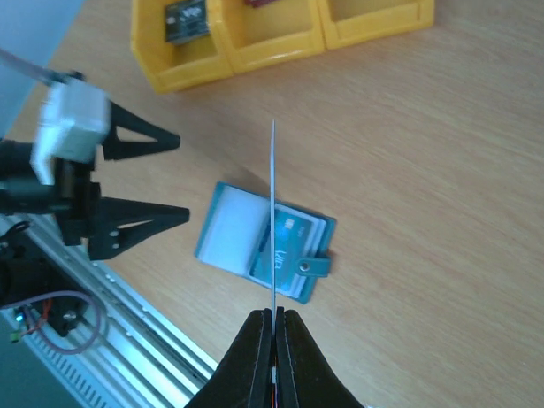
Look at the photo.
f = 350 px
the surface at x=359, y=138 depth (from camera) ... 41 cm
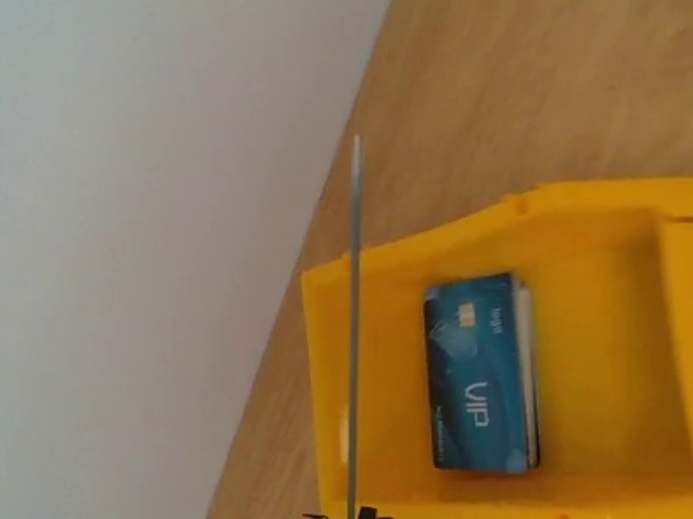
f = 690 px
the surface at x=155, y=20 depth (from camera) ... 33 cm
